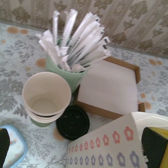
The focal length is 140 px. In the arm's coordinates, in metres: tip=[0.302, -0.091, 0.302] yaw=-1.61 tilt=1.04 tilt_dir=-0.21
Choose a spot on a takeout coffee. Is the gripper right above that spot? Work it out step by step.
Takeout coffee: at (45, 96)
Spot straight below the gripper: (42, 159)
Offset right in the picture ≈ -0.012 m (measured in the arm's xy plane; from this camera angle, the point appears right of the landing spot)
Offset up in the picture ≈ 0.134 m
Picture right, in the arm's axes = (cos(yaw), sin(yaw)) = (cos(-1.61), sin(-1.61)) = (-0.039, -0.999)
Picture up, in the arm's axes = (-sin(yaw), cos(yaw)) = (0.999, -0.039)
Move = offset right × picture right + offset up × picture up = -0.012 × (-0.039, -0.999) + 0.134 × (0.999, -0.039) = (0.134, 0.007) m
Target = tip + move = (0.302, -0.091) + (0.134, 0.007) = (0.436, -0.084) m
Distance to move = √(0.134² + 0.007²) = 0.134 m
Lined up (within 0.02 m)? 0.134 ≥ 0.02, so no
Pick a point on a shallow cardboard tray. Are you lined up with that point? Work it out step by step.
Shallow cardboard tray: at (106, 87)
Spot straight below the gripper: (42, 159)
Offset right in the picture ≈ 0.176 m
Offset up in the picture ≈ 0.198 m
Picture right, in the arm's axes = (cos(yaw), sin(yaw)) = (cos(-1.61), sin(-1.61)) = (-0.039, -0.999)
Picture up, in the arm's axes = (-sin(yaw), cos(yaw)) = (0.999, -0.039)
Move = offset right × picture right + offset up × picture up = 0.176 × (-0.039, -0.999) + 0.198 × (0.999, -0.039) = (0.191, -0.184) m
Target = tip + move = (0.302, -0.091) + (0.191, -0.184) = (0.493, -0.275) m
Distance to move = √(0.191² + (-0.184)²) = 0.265 m
Lined up (within 0.02 m)? 0.265 ≥ 0.02, so no
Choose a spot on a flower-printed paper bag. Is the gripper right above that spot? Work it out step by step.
Flower-printed paper bag: at (110, 143)
Spot straight below the gripper: (42, 159)
Offset right in the picture ≈ 0.066 m
Offset up in the picture ≈ 0.006 m
Picture right, in the arm's axes = (cos(yaw), sin(yaw)) = (cos(-1.61), sin(-1.61)) = (-0.039, -0.999)
Picture up, in the arm's axes = (-sin(yaw), cos(yaw)) = (0.999, -0.039)
Move = offset right × picture right + offset up × picture up = 0.066 × (-0.039, -0.999) + 0.006 × (0.999, -0.039) = (0.003, -0.066) m
Target = tip + move = (0.302, -0.091) + (0.003, -0.066) = (0.305, -0.157) m
Distance to move = √(0.003² + (-0.066)²) = 0.066 m
Lined up (within 0.02 m)? 0.066 ≥ 0.02, so no
